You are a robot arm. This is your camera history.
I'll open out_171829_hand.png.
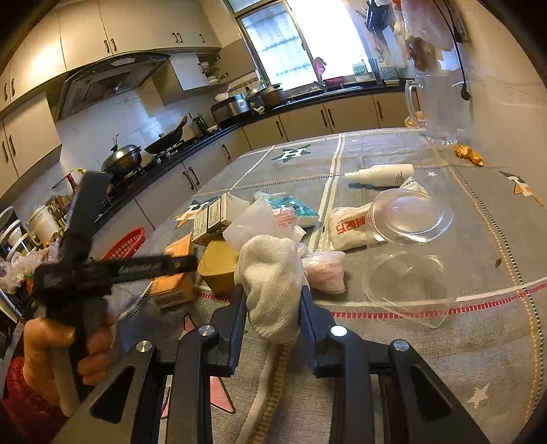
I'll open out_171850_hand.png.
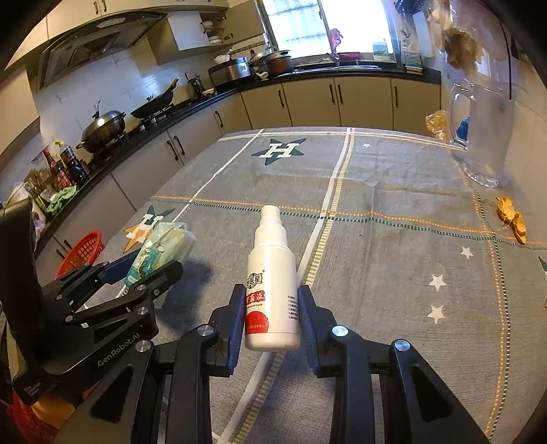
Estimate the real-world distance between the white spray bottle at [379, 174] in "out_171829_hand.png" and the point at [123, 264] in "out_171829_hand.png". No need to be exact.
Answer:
0.29 m
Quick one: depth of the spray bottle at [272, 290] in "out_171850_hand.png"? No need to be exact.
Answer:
0.11 m
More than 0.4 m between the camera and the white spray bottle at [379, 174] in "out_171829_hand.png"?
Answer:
No
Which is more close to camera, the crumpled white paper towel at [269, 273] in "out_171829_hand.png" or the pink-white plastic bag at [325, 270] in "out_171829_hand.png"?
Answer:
The crumpled white paper towel
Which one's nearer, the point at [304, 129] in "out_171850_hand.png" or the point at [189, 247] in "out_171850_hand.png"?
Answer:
The point at [189, 247] in "out_171850_hand.png"
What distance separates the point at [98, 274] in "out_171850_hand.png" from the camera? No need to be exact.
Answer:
0.14 m
